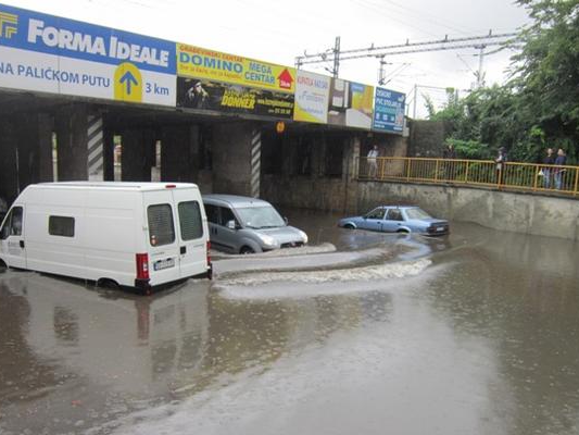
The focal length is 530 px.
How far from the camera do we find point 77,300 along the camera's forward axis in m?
8.66

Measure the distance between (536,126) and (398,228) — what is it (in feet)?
32.0

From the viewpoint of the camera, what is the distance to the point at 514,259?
14.8 meters

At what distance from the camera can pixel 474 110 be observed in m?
28.0

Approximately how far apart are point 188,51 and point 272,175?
50.9 feet

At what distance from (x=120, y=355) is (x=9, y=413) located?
1703mm

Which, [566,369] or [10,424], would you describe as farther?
[566,369]

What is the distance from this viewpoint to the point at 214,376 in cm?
579

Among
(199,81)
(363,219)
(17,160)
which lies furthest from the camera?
(17,160)

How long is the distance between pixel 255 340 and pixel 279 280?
357cm

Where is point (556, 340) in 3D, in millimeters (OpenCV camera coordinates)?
(3844, 1775, 7680)

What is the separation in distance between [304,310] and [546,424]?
4.20 m

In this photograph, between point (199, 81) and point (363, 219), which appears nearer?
point (199, 81)

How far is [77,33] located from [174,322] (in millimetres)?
9256

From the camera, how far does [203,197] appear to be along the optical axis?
1537 cm

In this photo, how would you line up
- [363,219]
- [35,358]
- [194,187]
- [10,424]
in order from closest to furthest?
[10,424]
[35,358]
[194,187]
[363,219]

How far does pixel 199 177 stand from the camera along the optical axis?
26687 mm

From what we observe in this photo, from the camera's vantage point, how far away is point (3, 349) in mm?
6395

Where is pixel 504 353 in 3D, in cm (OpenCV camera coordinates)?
(282, 179, 699)

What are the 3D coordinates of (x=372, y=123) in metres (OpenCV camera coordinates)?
(3.90, -4.45, 25.03)

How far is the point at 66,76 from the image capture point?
43.9ft

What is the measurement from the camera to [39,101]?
1615cm

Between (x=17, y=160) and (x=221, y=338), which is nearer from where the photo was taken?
(x=221, y=338)
